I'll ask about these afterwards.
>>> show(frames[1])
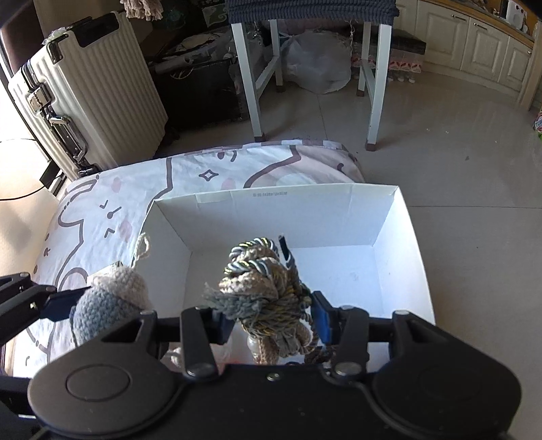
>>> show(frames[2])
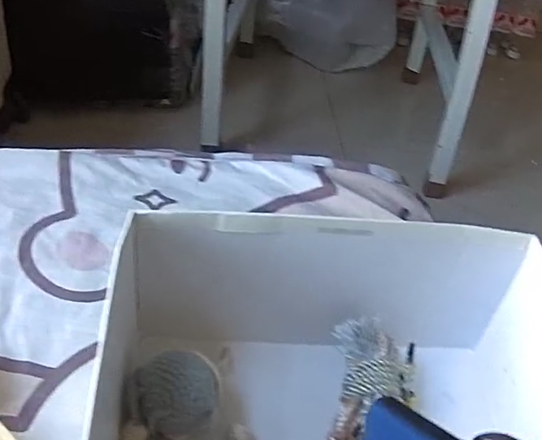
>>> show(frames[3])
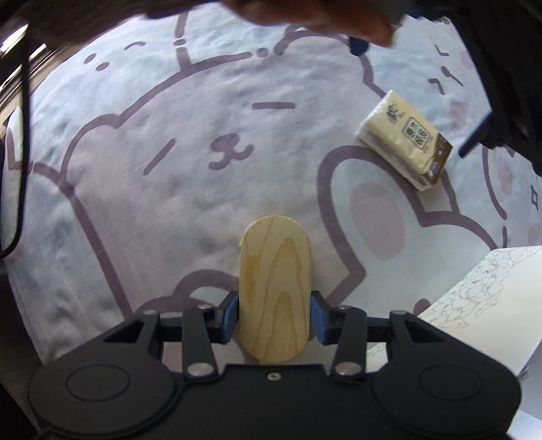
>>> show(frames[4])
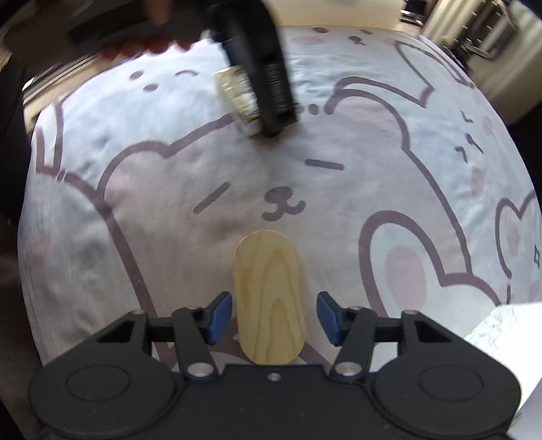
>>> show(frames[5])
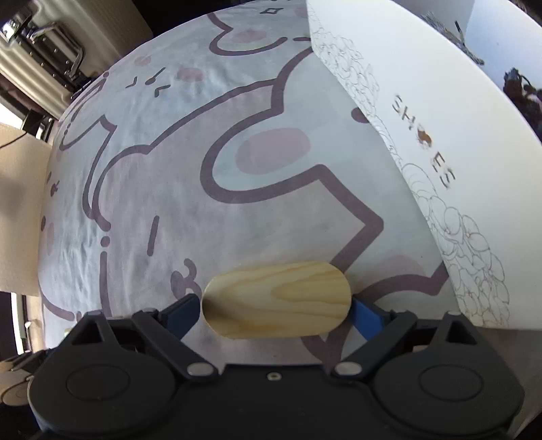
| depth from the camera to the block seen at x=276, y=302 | 12.2 cm |
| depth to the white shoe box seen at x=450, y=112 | 8.6 cm |
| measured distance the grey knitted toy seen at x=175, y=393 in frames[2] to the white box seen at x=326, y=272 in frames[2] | 12.1 cm |
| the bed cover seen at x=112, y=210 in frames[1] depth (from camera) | 41.8 cm |
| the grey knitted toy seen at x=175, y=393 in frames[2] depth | 32.7 cm |
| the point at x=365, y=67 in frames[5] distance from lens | 14.3 cm |
